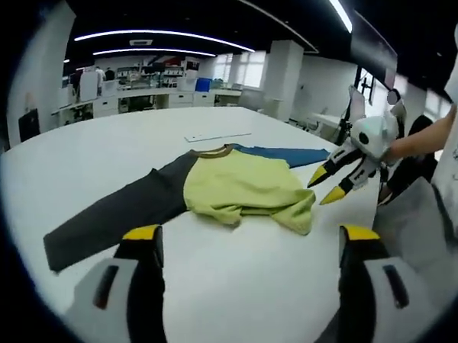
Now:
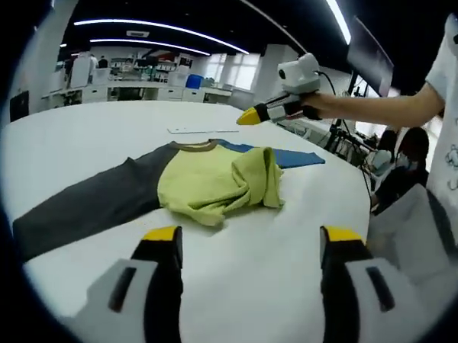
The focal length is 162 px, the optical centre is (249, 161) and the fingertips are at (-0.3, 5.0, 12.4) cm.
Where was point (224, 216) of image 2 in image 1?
[243, 215]
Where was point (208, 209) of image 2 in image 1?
[229, 210]
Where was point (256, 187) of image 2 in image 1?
[272, 187]
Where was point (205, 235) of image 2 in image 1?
[227, 232]
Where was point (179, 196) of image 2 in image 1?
[203, 199]
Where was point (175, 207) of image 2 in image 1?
[200, 210]
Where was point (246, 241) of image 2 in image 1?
[263, 236]
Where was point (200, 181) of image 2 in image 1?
[220, 185]
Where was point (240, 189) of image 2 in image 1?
[257, 190]
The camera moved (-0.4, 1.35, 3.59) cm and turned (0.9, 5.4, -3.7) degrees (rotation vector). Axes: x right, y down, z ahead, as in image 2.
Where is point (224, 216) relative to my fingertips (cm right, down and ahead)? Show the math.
Match in image 1: (243, 215)
Lens distortion: small
With the camera's turn undone = (243, 215) rotated by (-0.9, -5.4, 3.7) degrees = (224, 217)
Disparity in y = 217 - 216 = 1 px, too small to triangulate
Depth by eye ≈ 21.9 cm
Right of the camera ≈ -3.6 cm
Down from the camera ≈ 7.9 cm
From the fingertips = (right, down, depth) - fingertips = (-3.6, 7.9, 21.9) - (-0.3, 5.0, 12.4) = (-3.3, 2.9, 9.5) cm
If I closed now, would that point be between the fingertips? no
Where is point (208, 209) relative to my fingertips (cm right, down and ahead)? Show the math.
Match in image 1: (229, 210)
Lens distortion: small
With the camera's turn undone = (229, 210) rotated by (-0.9, -5.4, 3.7) degrees = (210, 212)
Disparity in y = 212 - 209 = 3 px, too small to triangulate
Depth by eye ≈ 22.1 cm
Right of the camera ≈ -5.9 cm
Down from the camera ≈ 7.1 cm
From the fingertips = (right, down, depth) - fingertips = (-5.9, 7.1, 22.1) - (-0.3, 5.0, 12.4) = (-5.6, 2.1, 9.7) cm
If I closed now, would that point be between the fingertips? no
